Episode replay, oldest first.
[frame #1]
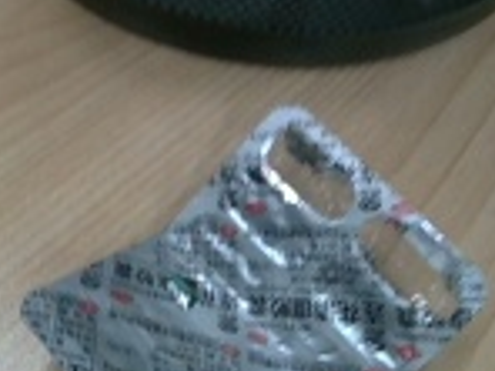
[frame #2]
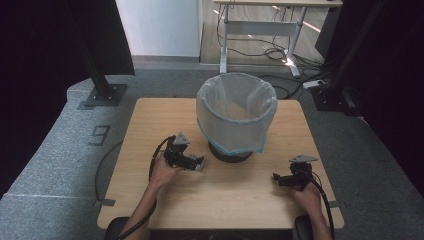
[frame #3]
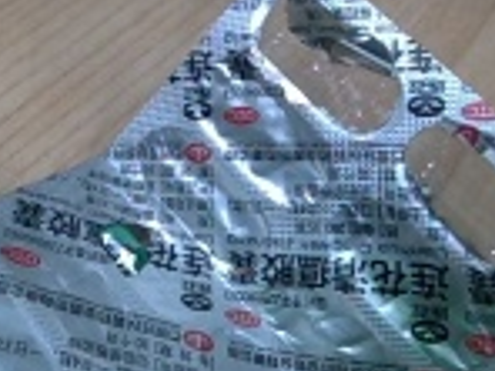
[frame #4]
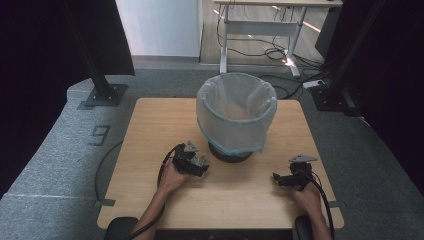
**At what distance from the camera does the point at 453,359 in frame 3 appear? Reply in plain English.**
The camera is 0.091 m from the point at 453,359 in frame 3.

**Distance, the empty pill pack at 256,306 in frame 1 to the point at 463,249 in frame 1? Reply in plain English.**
The distance is about 0.053 m.

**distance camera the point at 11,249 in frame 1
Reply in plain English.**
0.162 m, roughly.

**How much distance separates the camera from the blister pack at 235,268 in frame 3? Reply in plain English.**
Depth: 0.097 m.

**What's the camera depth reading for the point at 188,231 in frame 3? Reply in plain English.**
The point at 188,231 in frame 3 sits about 0.098 m away.

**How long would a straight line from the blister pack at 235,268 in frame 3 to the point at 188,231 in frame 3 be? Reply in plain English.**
Approximately 0.008 m.

